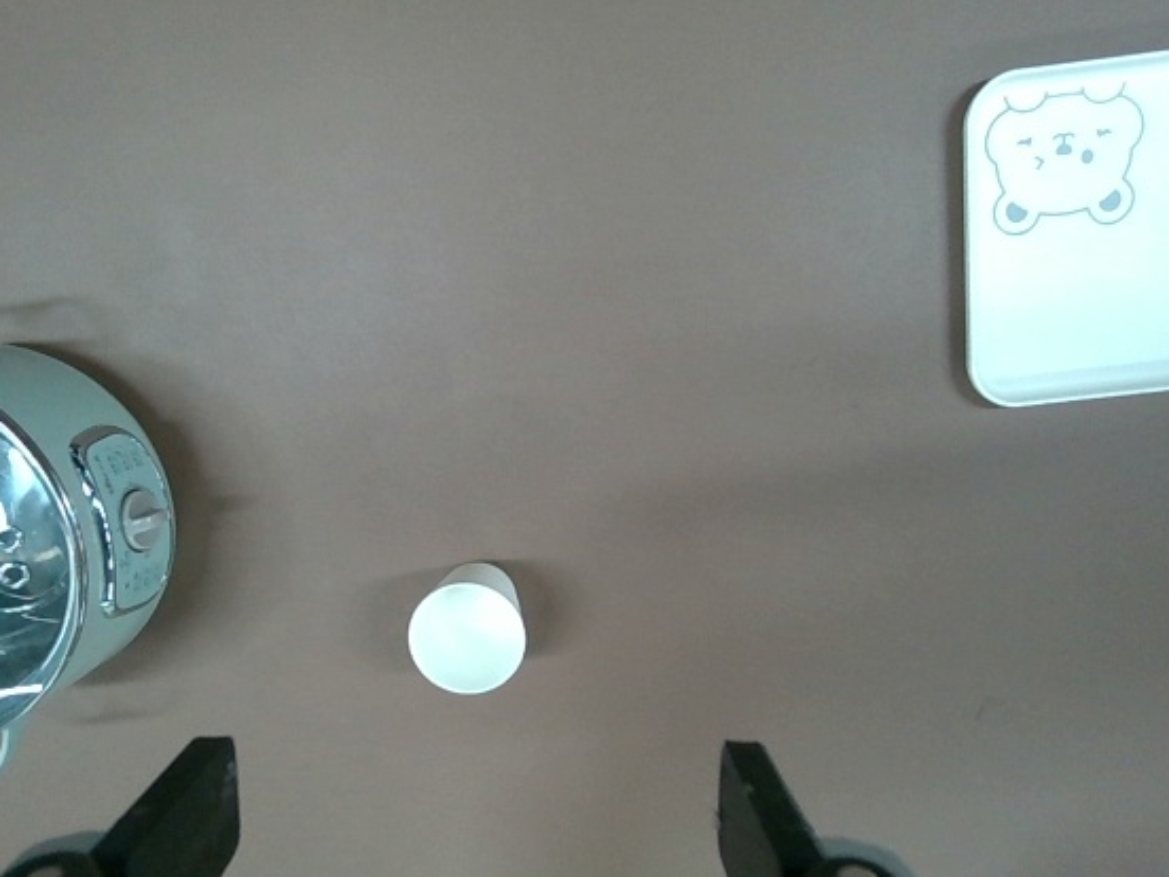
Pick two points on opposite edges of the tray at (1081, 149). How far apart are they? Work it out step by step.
Actual span: about 22.1 cm
Opposite edges: (1081, 62), (1086, 396)
Span in the image = sqrt((1086 - 1081)^2 + (396 - 62)^2) = 334 px
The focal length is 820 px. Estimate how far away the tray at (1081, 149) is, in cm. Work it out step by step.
Distance = focal length * actual span / span in the image = 820 * 22.1 / 334 = 54.3 cm
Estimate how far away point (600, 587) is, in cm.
61.7
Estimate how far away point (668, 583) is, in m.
0.614
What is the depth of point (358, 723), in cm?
64.4
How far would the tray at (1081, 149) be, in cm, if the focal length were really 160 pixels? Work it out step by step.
Distance = focal length * actual span / span in the image = 160 * 22.1 / 334 = 10.6 cm
